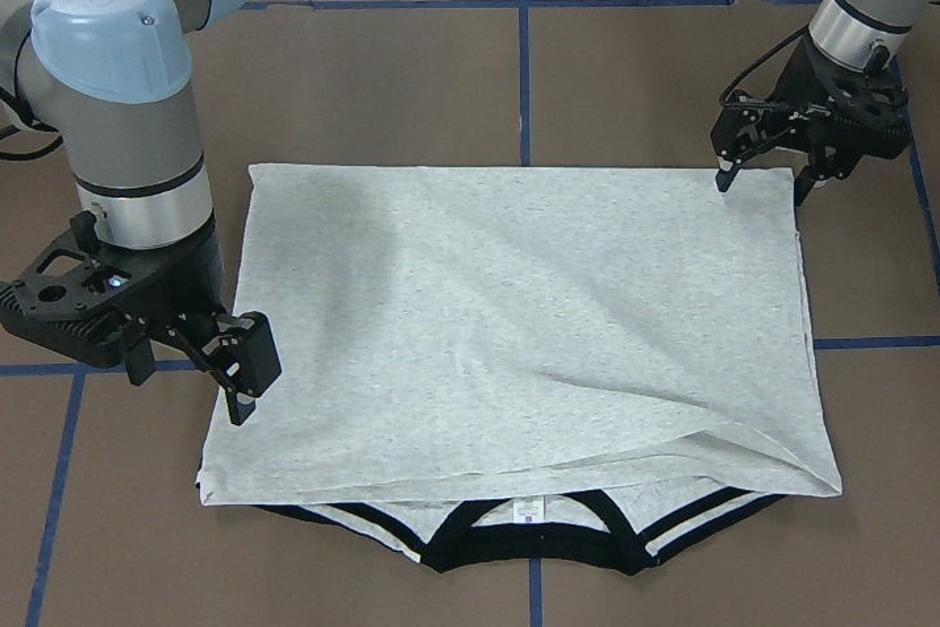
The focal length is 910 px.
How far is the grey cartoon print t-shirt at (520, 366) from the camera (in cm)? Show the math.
Real span ≈ 37.1 cm
Endpoints: (520, 165), (520, 568)
Span in pixels = 568 - 165 = 403 px
Depth = focal length * real span / span in pixels = 910 * 37.1 / 403 = 83.8 cm
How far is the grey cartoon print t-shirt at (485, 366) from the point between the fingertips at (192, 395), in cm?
23.9
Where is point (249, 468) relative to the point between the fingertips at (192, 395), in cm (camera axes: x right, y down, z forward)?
2.2, 7.0, 5.7
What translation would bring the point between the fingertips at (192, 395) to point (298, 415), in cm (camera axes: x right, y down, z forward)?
5.2, 3.3, 9.1
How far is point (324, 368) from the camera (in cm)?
80.9
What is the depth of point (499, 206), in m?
0.882
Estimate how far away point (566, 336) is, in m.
0.836
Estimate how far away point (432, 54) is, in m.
0.967
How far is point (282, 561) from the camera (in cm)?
75.3
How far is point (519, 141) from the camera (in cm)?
92.6
